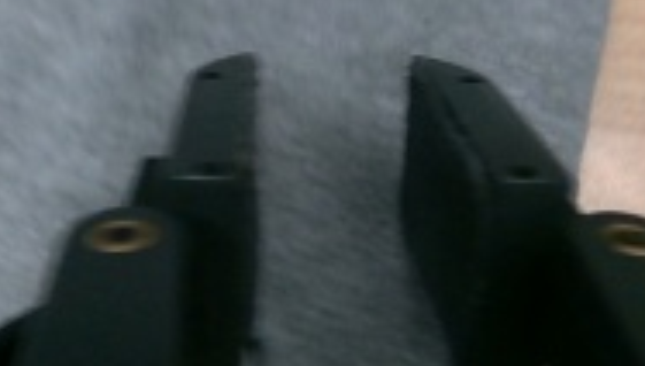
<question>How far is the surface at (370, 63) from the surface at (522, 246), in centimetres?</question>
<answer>About 4.8 cm.</answer>
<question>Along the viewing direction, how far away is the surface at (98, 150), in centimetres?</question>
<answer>About 10.6 cm.</answer>
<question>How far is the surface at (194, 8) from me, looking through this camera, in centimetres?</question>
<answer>About 11.8 cm.</answer>
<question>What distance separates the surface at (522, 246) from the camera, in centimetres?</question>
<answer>About 7.6 cm.</answer>
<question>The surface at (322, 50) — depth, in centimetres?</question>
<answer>About 11.6 cm.</answer>
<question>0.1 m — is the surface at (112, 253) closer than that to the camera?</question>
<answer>Yep.</answer>
